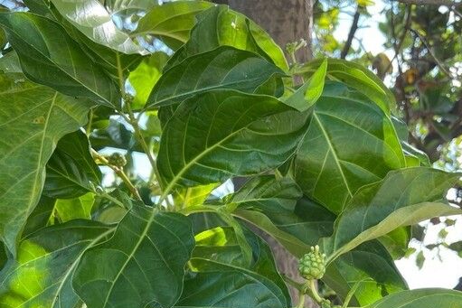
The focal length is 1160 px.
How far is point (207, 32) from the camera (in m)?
1.075
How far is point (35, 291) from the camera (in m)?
1.101
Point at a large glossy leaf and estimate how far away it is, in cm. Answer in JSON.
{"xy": [233, 135], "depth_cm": 106.9}
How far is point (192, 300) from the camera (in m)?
1.112
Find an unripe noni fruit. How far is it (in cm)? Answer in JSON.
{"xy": [312, 264], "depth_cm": 107.3}
